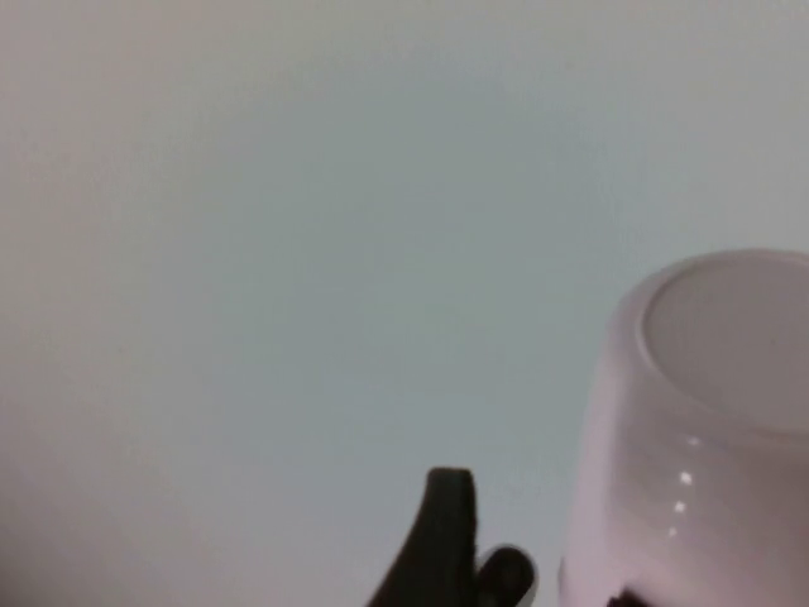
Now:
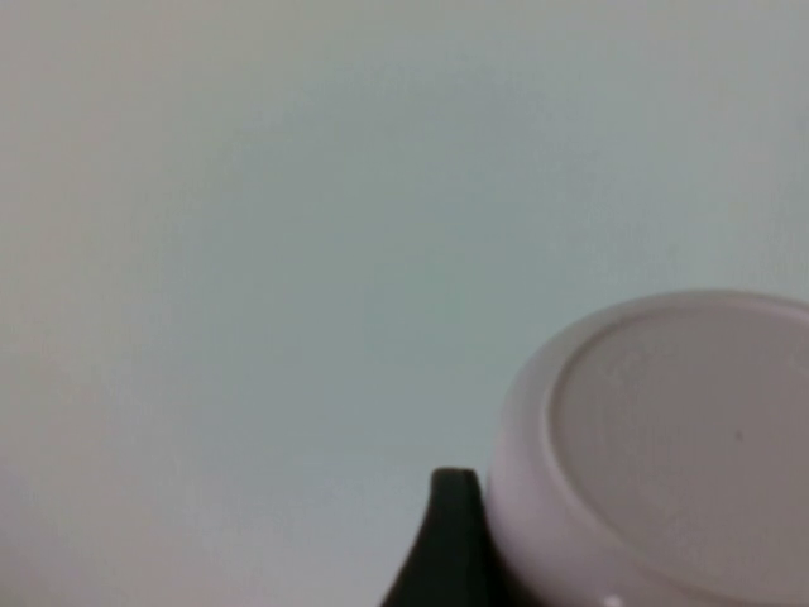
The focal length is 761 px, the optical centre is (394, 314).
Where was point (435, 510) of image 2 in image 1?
on the gripper
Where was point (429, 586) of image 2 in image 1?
on the gripper
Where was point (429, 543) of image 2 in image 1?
on the gripper
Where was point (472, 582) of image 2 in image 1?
on the gripper
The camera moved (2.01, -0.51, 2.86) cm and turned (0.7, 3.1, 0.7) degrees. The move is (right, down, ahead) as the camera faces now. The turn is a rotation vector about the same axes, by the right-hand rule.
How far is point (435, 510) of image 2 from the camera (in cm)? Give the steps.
Match in image 1: it moves with the camera, so can't triangulate
Estimated depth ≈ 10.0 cm
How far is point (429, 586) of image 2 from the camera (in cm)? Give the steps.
Match in image 1: it moves with the camera, so can't triangulate
Estimated depth ≈ 8.3 cm
